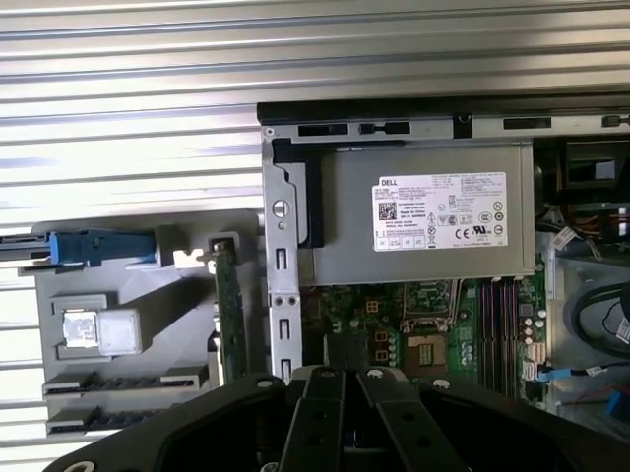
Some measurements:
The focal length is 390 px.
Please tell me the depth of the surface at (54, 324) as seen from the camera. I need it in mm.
369 millimetres or so.
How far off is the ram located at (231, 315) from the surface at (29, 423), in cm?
It comes to 25.5 centimetres.
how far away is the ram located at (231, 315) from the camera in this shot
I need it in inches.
Roughly 12.8 inches.
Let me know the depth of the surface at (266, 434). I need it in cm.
It's roughly 10.8 centimetres from the lens.
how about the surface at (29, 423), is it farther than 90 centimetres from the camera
no
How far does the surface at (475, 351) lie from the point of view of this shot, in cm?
I'd say 37.3 centimetres.
